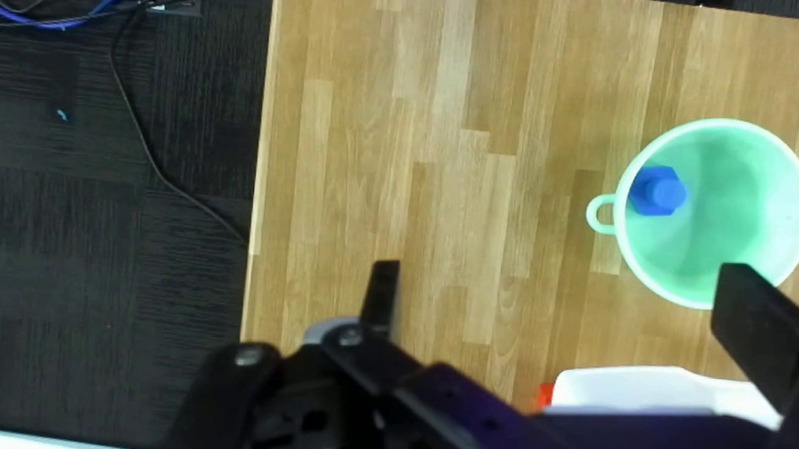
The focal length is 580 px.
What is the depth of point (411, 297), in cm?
55.6
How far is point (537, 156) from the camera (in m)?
0.533
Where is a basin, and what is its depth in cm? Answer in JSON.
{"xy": [738, 216], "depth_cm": 52.1}
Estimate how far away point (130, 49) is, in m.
1.279
